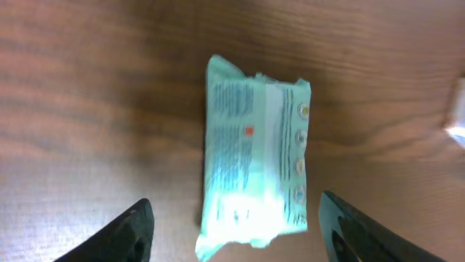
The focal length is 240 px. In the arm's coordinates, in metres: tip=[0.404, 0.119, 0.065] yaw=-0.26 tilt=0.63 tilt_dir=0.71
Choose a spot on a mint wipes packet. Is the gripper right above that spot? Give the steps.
Mint wipes packet: at (257, 105)
Going straight down, the gripper lands at: (189, 188)
Gap right in the image ≈ 0.032 m
Gap up in the image ≈ 0.054 m
Image right, in the arm's axes = (cos(yaw), sin(yaw)) = (cos(-0.26), sin(-0.26)) = (0.966, -0.257)
Image up, in the arm's axes = (-sin(yaw), cos(yaw)) = (0.257, 0.966)
Move = gap right × image right + gap up × image up = 0.032 × (0.966, -0.257) + 0.054 × (0.257, 0.966) = (0.045, 0.044) m
Target = tip + move = (0.404, 0.119) + (0.045, 0.044) = (0.449, 0.163) m
Distance to move = √(0.045² + 0.044²) = 0.063 m
Lined up (within 0.02 m)? 0.063 ≥ 0.02, so no
